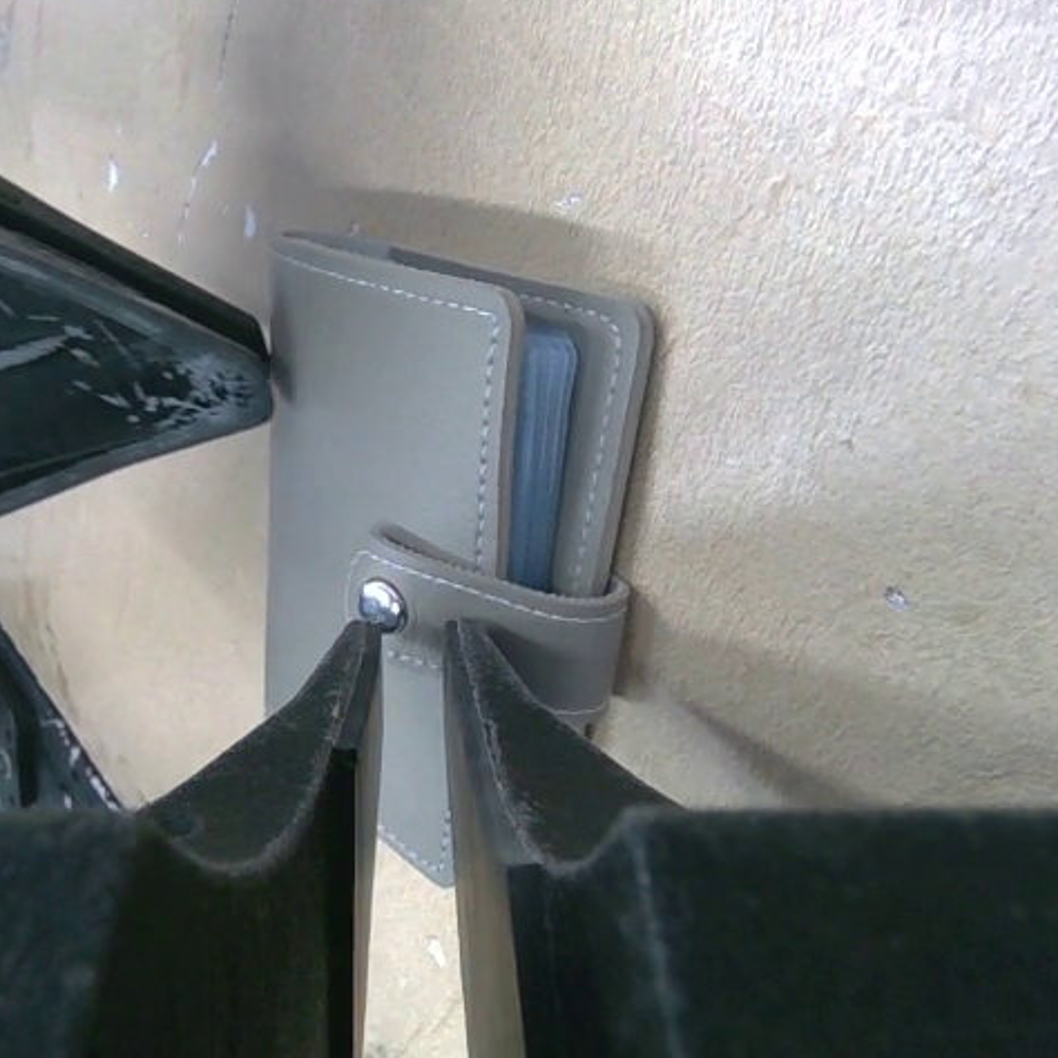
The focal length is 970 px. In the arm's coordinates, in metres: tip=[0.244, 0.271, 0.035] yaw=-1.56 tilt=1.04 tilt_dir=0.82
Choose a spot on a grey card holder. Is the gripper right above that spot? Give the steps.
Grey card holder: at (407, 512)
Going straight down, the gripper lands at: (534, 602)
Error right in the image ≈ -0.011 m
Error up in the image ≈ 0.016 m
Image right, in the arm's axes = (cos(yaw), sin(yaw)) = (cos(-1.56), sin(-1.56)) = (0.011, -1.000)
Image up, in the arm's axes = (-sin(yaw), cos(yaw)) = (1.000, 0.011)
Move = error right * image right + error up * image up = -0.011 * (0.011, -1.000) + 0.016 * (1.000, 0.011) = (0.016, 0.011) m
New position = tip + move = (0.244, 0.271) + (0.016, 0.011) = (0.260, 0.282) m
Length of the move = sqrt(0.016^2 + 0.011^2) = 0.019 m
Lined up (within 0.02 m)? 0.019 < 0.02, so yes
